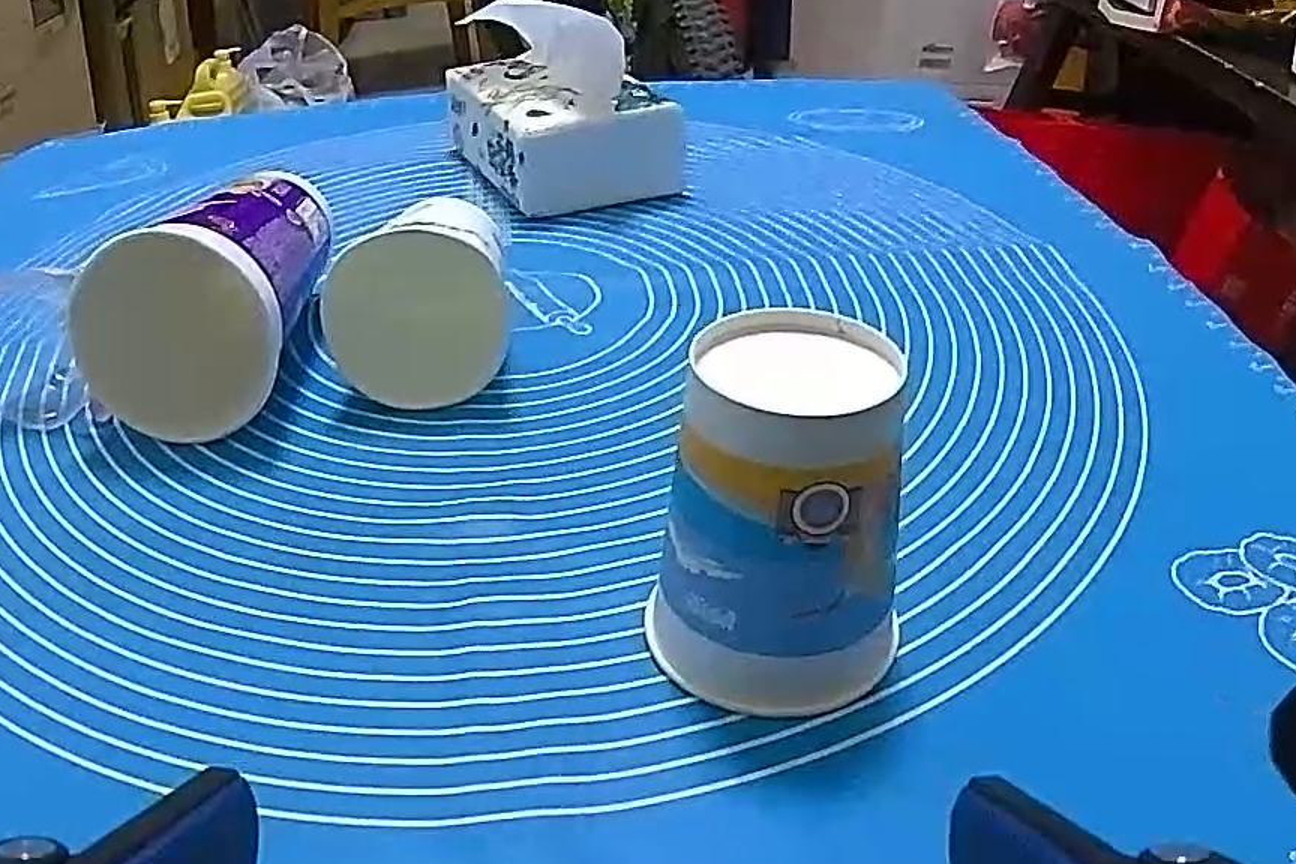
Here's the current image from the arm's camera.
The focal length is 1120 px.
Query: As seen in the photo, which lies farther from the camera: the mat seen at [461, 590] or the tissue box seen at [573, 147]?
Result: The tissue box
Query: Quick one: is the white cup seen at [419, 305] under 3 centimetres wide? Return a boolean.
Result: False
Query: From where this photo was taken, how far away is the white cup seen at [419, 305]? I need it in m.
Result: 0.377 metres
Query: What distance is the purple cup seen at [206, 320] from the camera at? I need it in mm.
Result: 357 millimetres
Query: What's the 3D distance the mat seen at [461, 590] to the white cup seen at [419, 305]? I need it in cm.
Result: 11.3 centimetres
